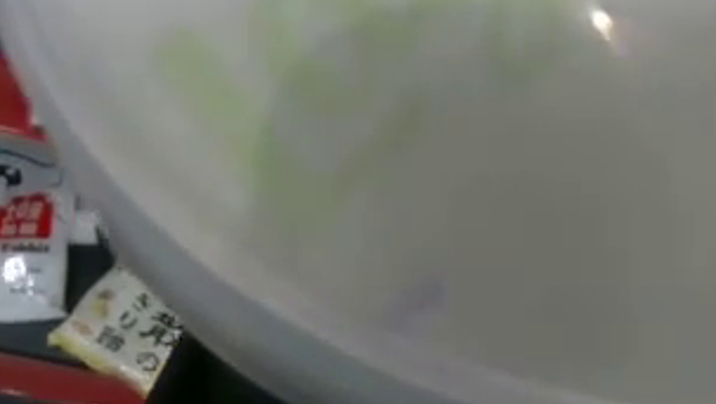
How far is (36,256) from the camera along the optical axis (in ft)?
2.319

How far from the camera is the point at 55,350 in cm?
68.8

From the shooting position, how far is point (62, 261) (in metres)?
0.713

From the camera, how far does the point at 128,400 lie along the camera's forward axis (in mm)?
678

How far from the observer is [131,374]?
0.661 metres

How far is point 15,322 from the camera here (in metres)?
0.695
